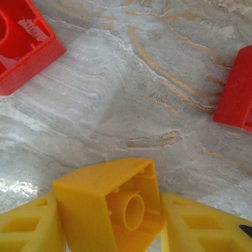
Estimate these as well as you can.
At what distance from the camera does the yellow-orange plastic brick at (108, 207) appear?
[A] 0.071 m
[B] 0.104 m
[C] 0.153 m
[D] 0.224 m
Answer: A
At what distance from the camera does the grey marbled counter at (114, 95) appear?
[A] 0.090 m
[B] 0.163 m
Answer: A
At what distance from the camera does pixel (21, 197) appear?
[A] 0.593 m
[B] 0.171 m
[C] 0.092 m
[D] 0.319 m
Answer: C
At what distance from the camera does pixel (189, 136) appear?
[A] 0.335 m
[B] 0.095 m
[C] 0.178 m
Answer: B
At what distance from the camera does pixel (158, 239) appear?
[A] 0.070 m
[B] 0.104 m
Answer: A
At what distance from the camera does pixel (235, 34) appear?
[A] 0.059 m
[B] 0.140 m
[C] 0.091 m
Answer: C
